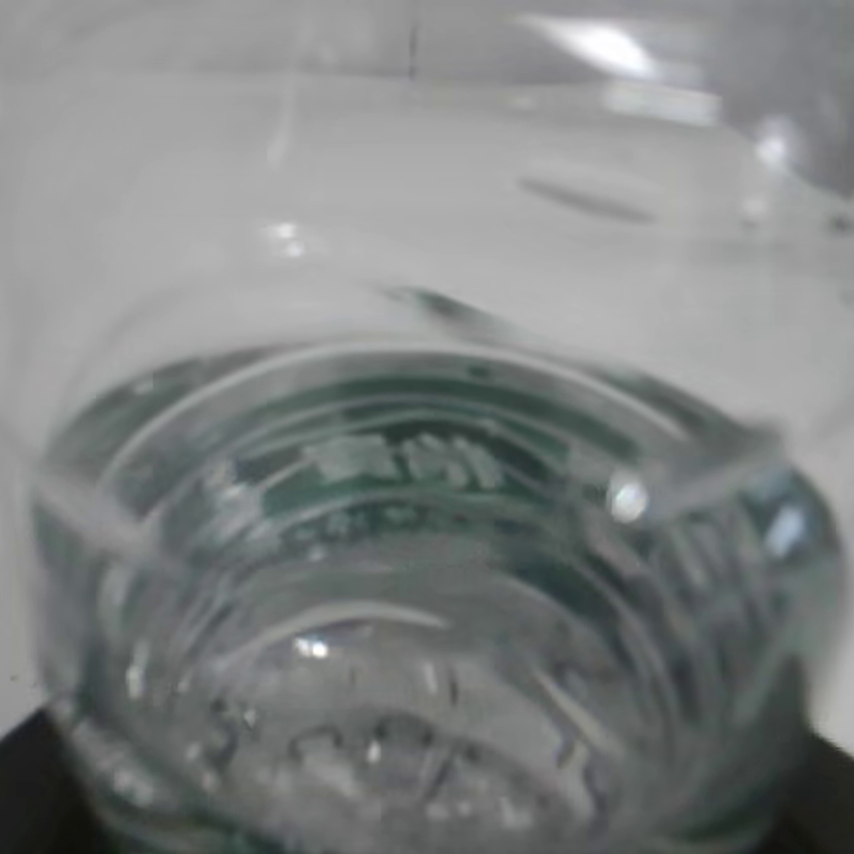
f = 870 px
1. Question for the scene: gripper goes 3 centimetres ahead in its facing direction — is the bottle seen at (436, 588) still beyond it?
Yes.
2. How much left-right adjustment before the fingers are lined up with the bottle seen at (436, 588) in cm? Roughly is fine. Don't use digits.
Right: one centimetre.
